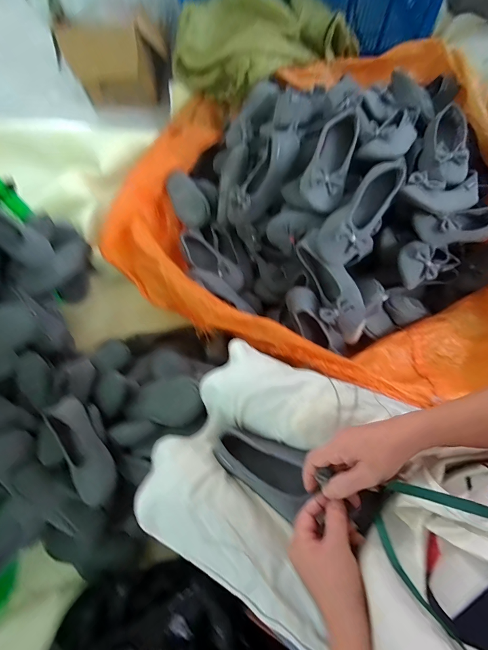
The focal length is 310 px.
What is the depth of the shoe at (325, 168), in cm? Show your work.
Edges: (347, 110), (320, 213)
Physical span across the view ≈ 23.4 cm
Span in pixels = √((347 − 320)² + (213 − 110)²) = 106 px
Depth = focal length × physical span ÷ span in pixels = 310 × 23.4 ÷ 106 = 68.4 cm
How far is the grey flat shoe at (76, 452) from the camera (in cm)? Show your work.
Edges: (60, 400), (107, 502)
Physical span across the view ≈ 23.8 cm
Span in pixels = √((107 − 60)² + (502 − 400)²) = 112 px
Depth = focal length × physical span ÷ span in pixels = 310 × 23.8 ÷ 112 = 65.9 cm
